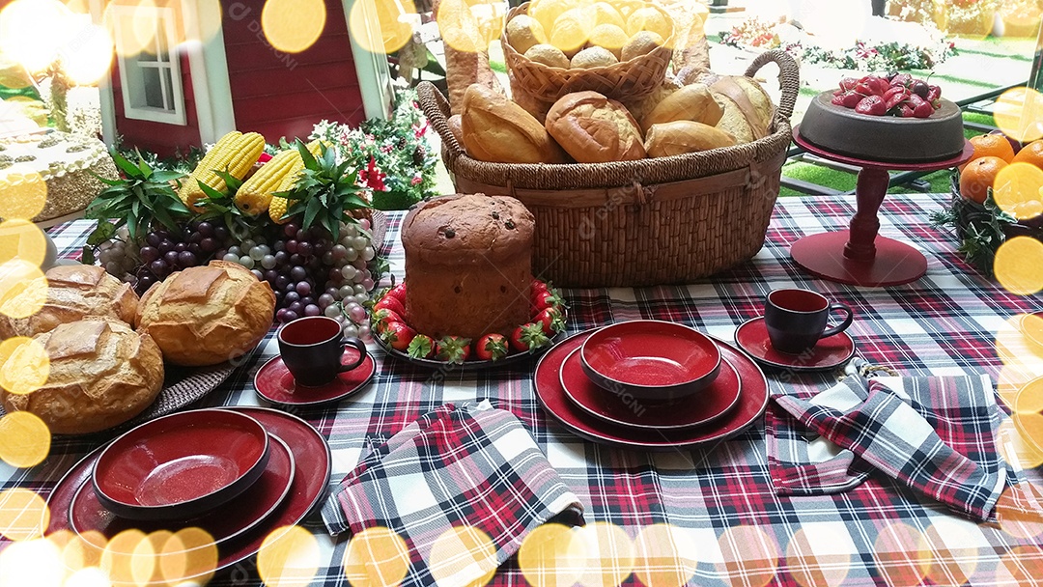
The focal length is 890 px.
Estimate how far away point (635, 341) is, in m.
1.022
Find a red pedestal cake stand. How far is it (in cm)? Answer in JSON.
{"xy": [864, 227], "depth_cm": 137.2}
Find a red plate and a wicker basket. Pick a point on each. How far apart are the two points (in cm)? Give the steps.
Red plate: pixel (283, 516), depth ≈ 82.2 cm
Wicker basket: pixel (640, 204), depth ≈ 123.6 cm
Difference across the image ≈ 50.6 cm
Depth difference = 123.6 - 82.2 = 41.4 cm
Distance = √(difference across the image² + depth difference²) = √(50.6² + 41.4²) = 65.4 cm
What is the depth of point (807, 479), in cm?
87.8
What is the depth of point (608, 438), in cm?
91.0
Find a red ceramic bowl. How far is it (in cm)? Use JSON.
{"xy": [182, 464], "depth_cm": 84.1}
